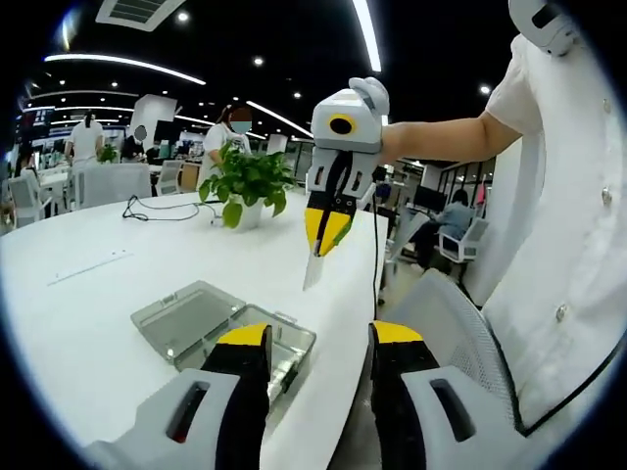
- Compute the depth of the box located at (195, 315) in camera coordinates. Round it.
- Approximately 25 centimeters.
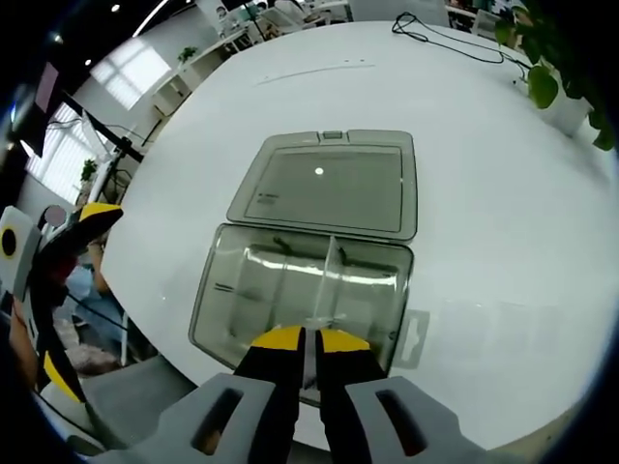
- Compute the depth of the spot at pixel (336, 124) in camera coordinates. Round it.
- Approximately 24 centimeters.
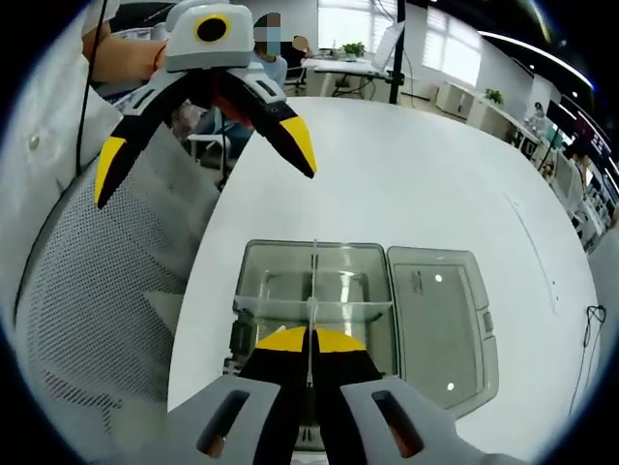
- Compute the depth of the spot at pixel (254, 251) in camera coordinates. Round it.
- Approximately 17 centimeters.
